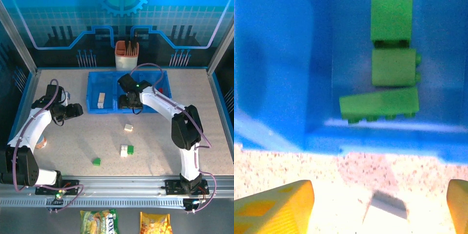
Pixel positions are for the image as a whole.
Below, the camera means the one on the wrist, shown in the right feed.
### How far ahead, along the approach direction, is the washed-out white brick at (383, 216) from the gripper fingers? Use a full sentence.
Looking down the gripper's axis, the fingertips are behind the washed-out white brick at (383, 216) by 5.4 centimeters.

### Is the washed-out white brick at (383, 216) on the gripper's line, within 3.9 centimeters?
No.

